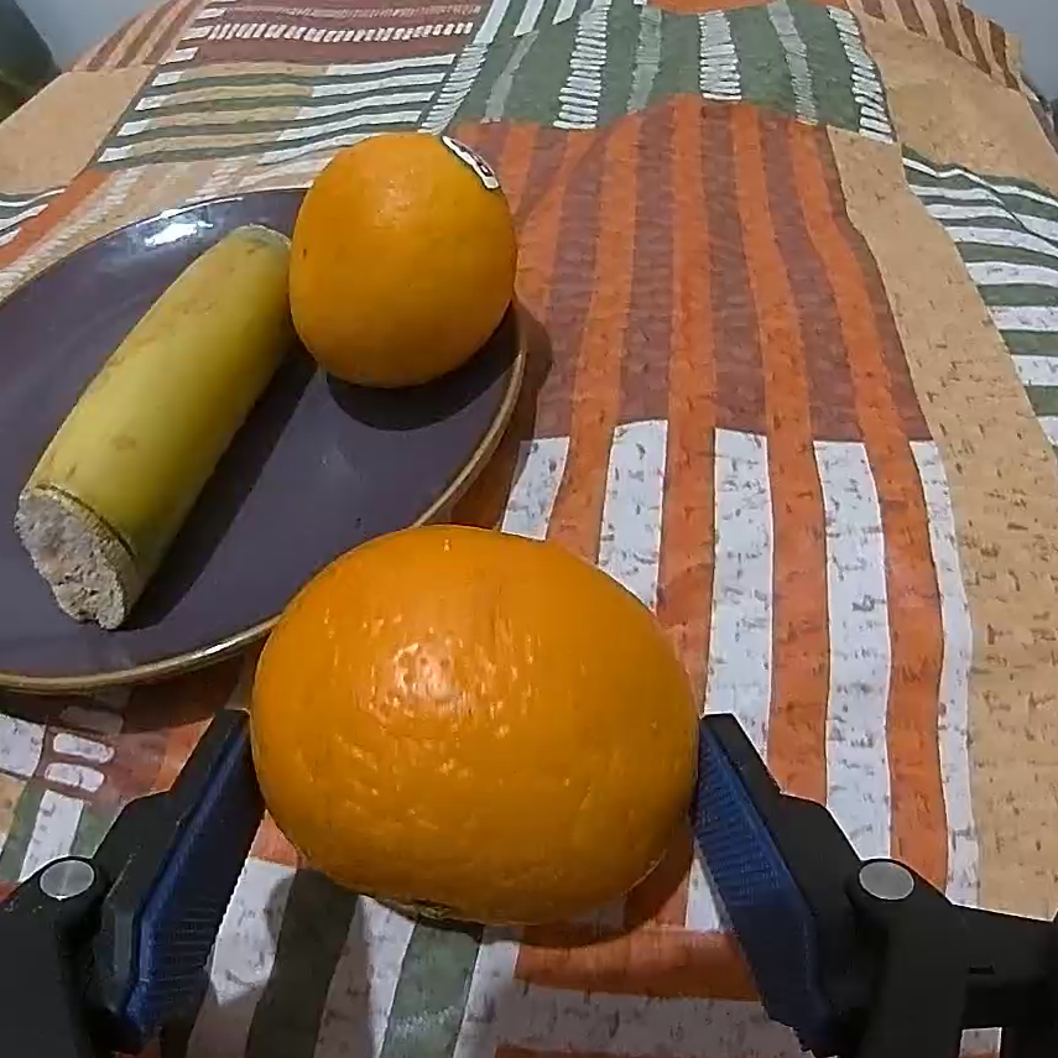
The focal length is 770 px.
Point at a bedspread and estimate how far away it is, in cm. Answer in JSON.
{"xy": [915, 460], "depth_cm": 15.4}
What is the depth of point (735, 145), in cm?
24.9
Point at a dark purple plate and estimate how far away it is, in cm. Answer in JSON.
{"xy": [331, 465], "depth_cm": 17.5}
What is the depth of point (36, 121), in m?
0.380
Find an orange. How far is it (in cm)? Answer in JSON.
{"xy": [475, 728], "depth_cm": 8.4}
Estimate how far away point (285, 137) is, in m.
0.340
